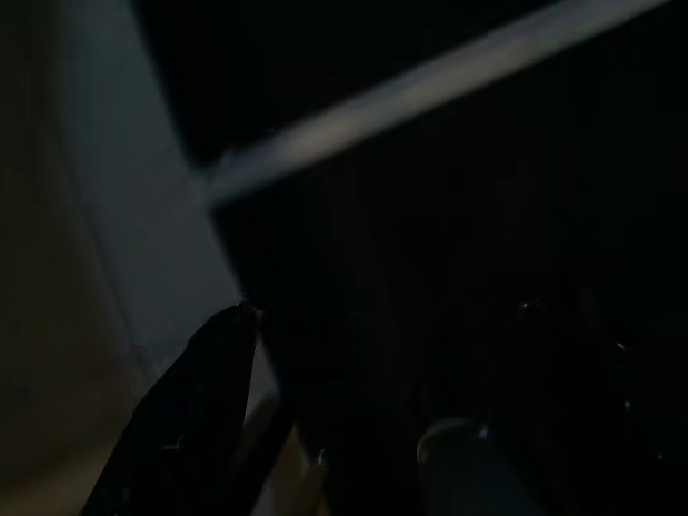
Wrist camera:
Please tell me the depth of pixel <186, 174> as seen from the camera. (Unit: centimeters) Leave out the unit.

70.5

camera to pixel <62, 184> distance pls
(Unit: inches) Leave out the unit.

29.9

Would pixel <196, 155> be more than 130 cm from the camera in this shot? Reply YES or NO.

NO

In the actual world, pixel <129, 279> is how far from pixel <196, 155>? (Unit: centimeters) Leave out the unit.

22.4

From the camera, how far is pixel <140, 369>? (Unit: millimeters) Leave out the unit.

711

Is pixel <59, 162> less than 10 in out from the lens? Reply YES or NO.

NO

